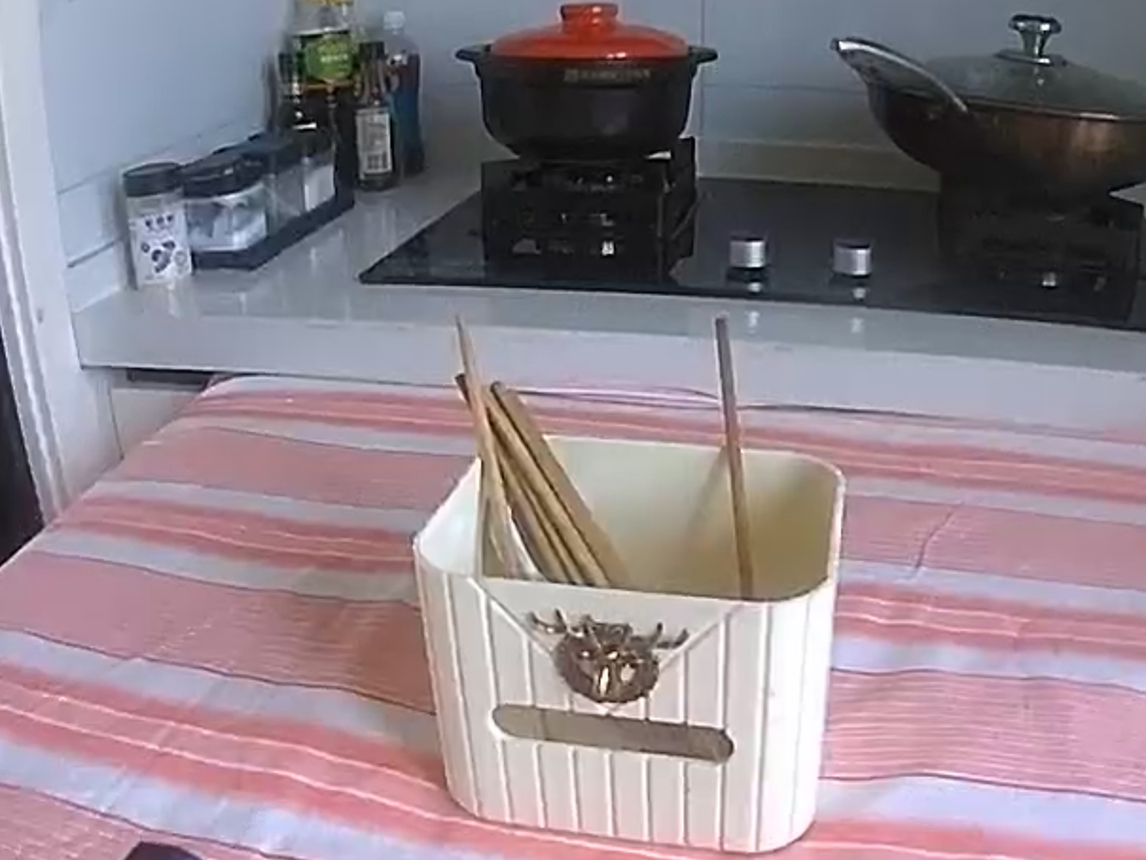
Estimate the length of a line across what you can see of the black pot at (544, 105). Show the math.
Physical size ≈ 19.7 cm
Edges: (482, 103), (690, 103)
Size in the image = 690 − 482 = 208 px
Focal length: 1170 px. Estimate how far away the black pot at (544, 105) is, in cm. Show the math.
Distance from the camera = focal length × physical size / size in the image = 1170 × 19.7 / 208 = 110.8 cm
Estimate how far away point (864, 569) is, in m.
0.66
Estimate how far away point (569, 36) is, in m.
1.04
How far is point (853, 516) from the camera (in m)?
0.72
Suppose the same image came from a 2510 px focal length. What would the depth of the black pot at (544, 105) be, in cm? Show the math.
Distance from the camera = focal length × physical size / size in the image = 2510 × 19.7 / 208 = 237.7 cm
